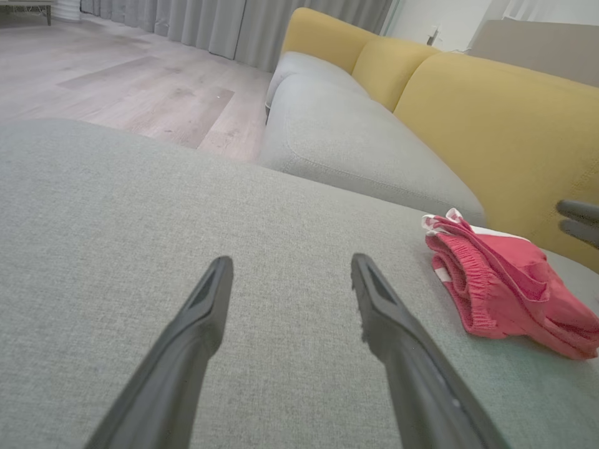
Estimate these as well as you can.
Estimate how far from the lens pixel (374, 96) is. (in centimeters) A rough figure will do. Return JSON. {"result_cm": 195}
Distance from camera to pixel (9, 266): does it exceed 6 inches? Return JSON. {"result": true}
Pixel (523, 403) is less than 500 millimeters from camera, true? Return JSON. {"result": true}
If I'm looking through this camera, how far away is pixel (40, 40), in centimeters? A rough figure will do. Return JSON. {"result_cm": 188}
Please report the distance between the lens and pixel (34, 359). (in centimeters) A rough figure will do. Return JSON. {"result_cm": 16}
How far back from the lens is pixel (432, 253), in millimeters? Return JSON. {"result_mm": 376}
